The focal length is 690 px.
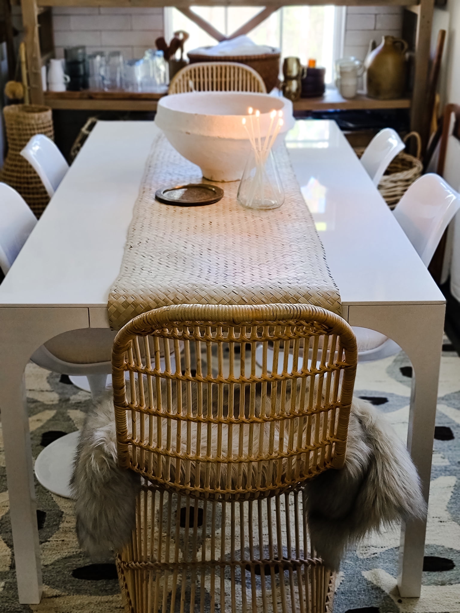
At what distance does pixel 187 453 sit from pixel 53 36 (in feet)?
11.2

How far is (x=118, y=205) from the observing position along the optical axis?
195 centimetres

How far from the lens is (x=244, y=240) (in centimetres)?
169

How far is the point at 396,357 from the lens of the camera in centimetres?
272

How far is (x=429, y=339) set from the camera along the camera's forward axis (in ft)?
4.65

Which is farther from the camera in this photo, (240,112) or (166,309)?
(240,112)

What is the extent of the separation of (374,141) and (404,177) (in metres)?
0.52

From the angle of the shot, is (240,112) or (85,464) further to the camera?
(240,112)

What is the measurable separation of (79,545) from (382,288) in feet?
2.68

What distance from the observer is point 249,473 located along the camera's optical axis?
49.4 inches

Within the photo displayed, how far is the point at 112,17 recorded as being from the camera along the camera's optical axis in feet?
12.9

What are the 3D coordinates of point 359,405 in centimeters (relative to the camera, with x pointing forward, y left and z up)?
(142, -26, -20)

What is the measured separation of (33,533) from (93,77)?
2.84 m

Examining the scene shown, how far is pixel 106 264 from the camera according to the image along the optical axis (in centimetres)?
158

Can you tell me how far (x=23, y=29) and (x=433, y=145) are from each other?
235 centimetres

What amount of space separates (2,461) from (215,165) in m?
1.11

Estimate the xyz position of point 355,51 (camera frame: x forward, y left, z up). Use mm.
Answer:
(3998, -724, 1470)

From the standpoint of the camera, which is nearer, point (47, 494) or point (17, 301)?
point (17, 301)

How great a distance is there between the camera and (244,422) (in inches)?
46.6

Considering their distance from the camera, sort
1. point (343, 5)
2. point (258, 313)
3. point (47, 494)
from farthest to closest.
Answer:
point (343, 5) > point (47, 494) > point (258, 313)

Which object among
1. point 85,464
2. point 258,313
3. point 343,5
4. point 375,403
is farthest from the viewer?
point 343,5

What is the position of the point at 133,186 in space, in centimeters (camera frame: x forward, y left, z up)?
(210, 29, 36)

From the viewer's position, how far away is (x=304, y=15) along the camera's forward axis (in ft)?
13.1
